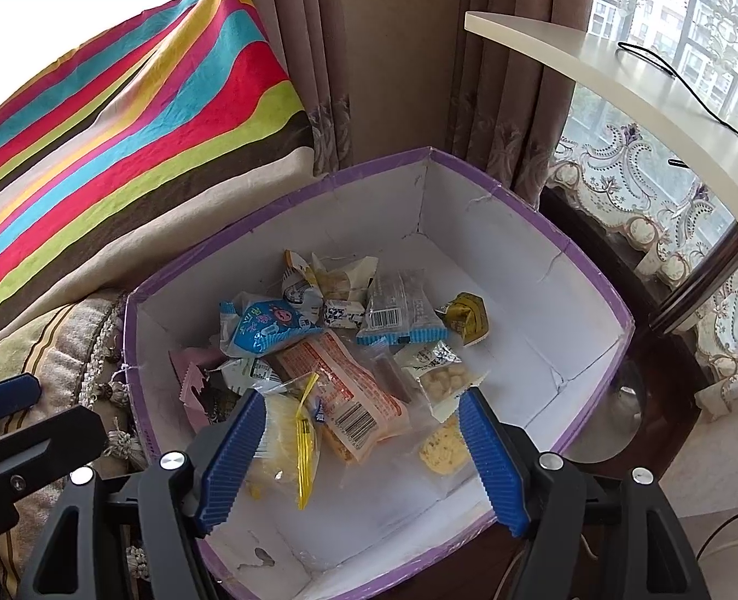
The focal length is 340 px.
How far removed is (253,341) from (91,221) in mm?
202

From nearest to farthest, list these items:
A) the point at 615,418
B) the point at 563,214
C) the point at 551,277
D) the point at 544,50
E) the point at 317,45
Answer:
1. the point at 544,50
2. the point at 551,277
3. the point at 317,45
4. the point at 615,418
5. the point at 563,214

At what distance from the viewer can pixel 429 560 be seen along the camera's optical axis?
4.92 inches

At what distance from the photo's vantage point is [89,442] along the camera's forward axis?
0.230ft

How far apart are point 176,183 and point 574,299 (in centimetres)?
34.6

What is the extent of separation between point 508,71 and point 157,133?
0.604 m

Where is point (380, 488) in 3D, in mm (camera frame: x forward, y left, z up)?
(239, -10, -150)

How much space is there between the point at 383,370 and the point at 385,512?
0.120 metres

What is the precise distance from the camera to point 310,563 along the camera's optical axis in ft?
0.669

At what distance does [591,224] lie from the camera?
86.2cm

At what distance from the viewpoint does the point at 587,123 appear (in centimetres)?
71.0

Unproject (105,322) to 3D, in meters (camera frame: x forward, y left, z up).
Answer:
(0.184, 0.186, -0.015)

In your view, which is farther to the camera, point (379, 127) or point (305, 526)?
point (379, 127)

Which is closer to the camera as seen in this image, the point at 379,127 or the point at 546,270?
the point at 546,270

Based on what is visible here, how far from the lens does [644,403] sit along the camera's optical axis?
2.376ft

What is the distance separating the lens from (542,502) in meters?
0.061

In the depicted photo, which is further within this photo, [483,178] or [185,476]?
[483,178]

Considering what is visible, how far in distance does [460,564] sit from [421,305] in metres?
0.736

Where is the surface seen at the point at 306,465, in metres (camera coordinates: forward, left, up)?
(0.194, 0.040, -0.105)

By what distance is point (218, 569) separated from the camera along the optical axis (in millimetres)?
117

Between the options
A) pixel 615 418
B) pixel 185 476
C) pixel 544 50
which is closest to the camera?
pixel 185 476

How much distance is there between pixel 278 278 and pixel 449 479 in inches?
9.32

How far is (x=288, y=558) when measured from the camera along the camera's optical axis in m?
0.196
